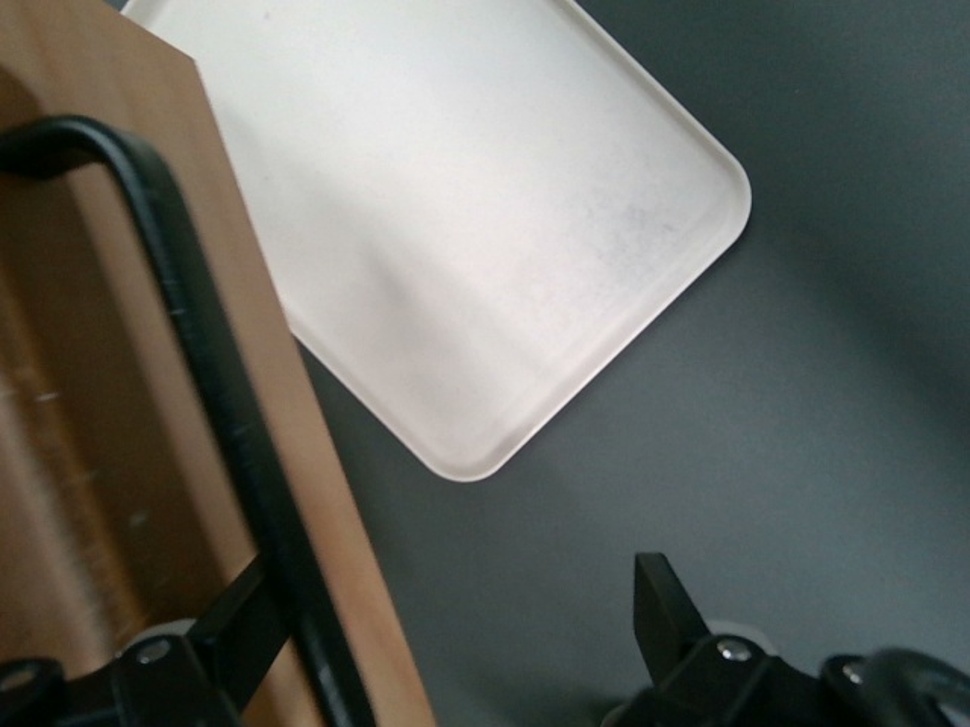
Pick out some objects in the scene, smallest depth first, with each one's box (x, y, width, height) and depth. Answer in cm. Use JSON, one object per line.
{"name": "wooden drawer", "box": [0, 0, 433, 725], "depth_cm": 16.6}
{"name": "white plastic tray", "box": [124, 0, 626, 480], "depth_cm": 36.4}

